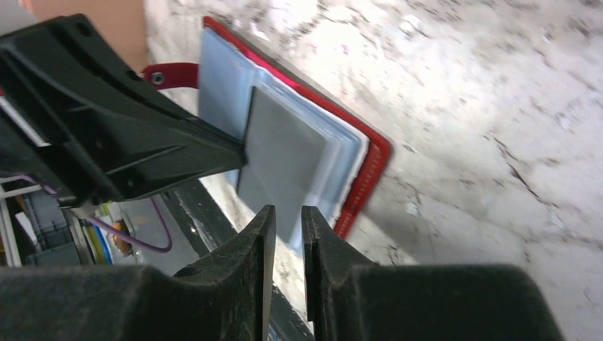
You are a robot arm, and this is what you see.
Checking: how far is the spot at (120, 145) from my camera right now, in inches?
Around 7.1 in.

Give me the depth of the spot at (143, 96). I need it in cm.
Around 17.6 cm.

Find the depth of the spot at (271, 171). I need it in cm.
Around 18.2 cm.

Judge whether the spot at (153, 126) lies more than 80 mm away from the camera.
Yes.

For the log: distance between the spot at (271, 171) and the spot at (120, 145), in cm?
Around 9.1 cm.

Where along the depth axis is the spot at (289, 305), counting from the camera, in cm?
Around 24.9 cm.

